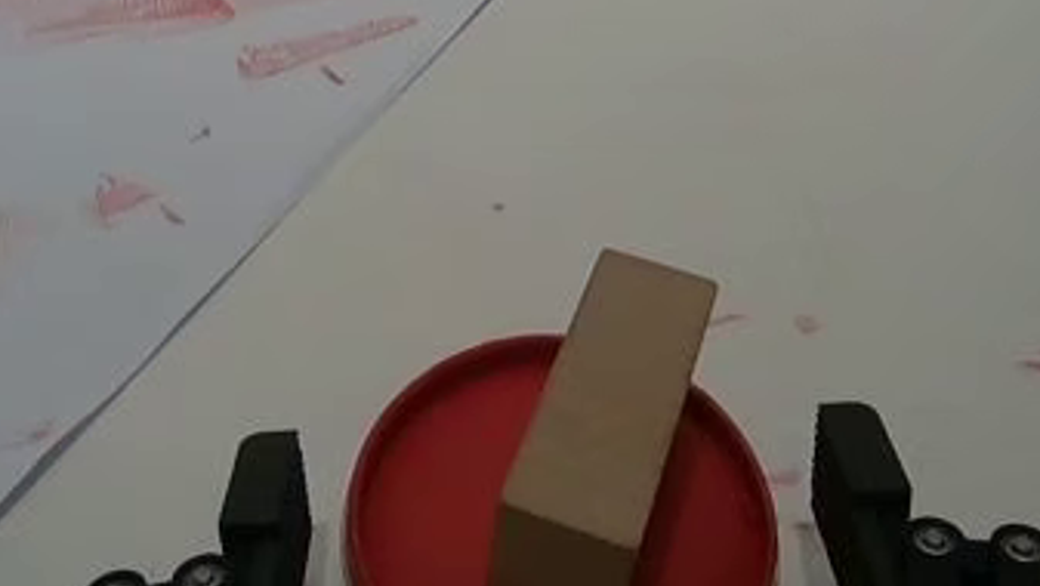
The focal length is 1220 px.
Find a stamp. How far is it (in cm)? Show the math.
Pixel: (600, 442)
Edges: (526, 430), (665, 471)
Apparent span = √((665 - 526)² + (471 - 430)²) = 145 px
True span ≈ 1.8 cm
Depth = focal length · true span / apparent span = 1220 · 1.8 / 145 = 15.1 cm
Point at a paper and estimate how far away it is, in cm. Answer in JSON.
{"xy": [7, 112], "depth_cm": 24.1}
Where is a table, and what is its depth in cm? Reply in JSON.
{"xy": [1026, 112], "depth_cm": 27.4}
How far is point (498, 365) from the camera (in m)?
0.194
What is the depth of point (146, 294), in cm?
21.1
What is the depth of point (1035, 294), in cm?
23.2
